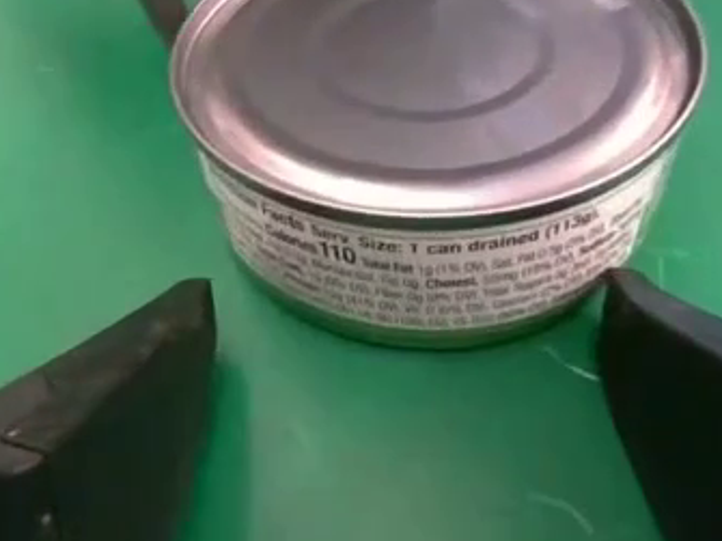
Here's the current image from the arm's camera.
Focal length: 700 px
In gripper coordinates, the offset from the fingertips to the tin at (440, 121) is zero centimetres right, three centimetres up and zero centimetres back.
